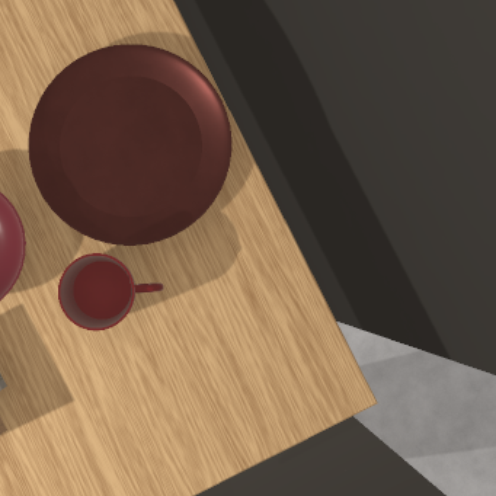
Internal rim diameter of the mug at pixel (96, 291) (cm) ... 9
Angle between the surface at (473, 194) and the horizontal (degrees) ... 90
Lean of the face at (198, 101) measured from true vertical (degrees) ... 67
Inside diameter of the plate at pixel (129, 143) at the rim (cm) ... 26
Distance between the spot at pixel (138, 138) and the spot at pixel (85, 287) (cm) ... 20
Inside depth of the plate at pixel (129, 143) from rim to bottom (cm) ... 2
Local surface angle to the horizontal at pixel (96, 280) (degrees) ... 0
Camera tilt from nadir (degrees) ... 5
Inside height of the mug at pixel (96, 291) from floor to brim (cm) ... 8
